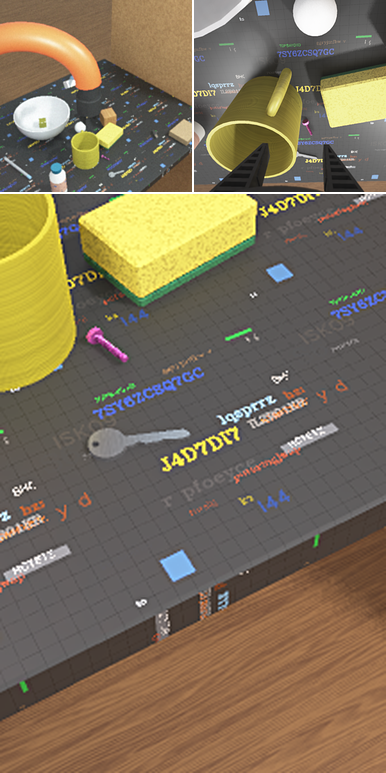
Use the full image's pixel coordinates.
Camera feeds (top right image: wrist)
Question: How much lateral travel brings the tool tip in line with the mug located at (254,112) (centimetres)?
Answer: It's 4.2 centimetres left.

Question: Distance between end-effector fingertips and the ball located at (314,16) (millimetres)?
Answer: roughly 106 millimetres

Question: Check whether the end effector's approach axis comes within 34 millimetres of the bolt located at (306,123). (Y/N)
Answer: N

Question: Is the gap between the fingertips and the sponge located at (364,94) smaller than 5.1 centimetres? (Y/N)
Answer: N

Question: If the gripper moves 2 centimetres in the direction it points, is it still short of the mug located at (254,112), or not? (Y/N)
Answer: Y

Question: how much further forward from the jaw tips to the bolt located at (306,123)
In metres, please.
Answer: Close to 0.104 metres.

